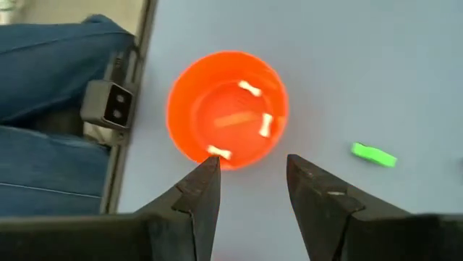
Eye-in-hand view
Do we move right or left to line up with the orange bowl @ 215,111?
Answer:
Left, as far as I can tell.
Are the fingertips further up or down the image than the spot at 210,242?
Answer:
The fingertips are further up in the image.
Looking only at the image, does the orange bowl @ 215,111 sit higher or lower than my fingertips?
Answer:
In the image, the orange bowl @ 215,111 appears higher than the fingertips.
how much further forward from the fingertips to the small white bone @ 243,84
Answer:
0.172 m or so.
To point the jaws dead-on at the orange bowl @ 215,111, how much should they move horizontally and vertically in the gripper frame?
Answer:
The gripper should go 0.028 m left and 0.020 m down.
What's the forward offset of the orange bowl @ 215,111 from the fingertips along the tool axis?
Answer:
Roughly 0.165 m ahead of the tips.
